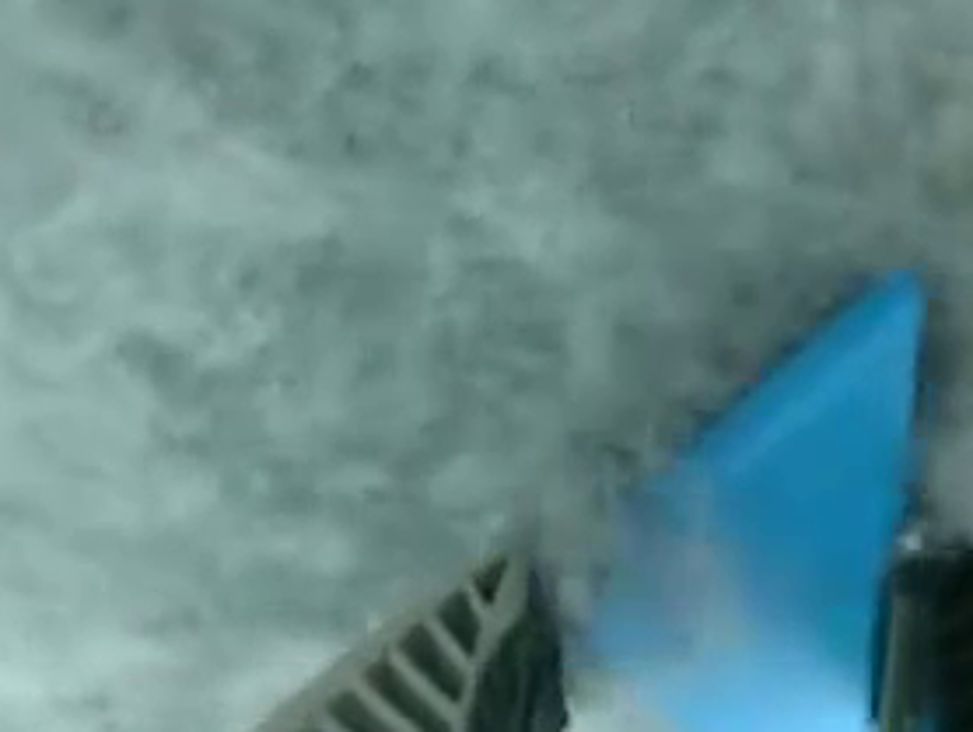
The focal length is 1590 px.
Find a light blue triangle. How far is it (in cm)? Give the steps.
Pixel: (778, 541)
Edges: (610, 535), (887, 575)
Size in the image = √((887 − 610)² + (575 − 535)²) = 280 px
Real size ≈ 2.0 cm
Depth = focal length × real size / size in the image = 1590 × 2.0 / 280 = 11.4 cm
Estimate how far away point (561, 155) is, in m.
0.103
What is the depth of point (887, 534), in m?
0.111
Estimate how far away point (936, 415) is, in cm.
11.3
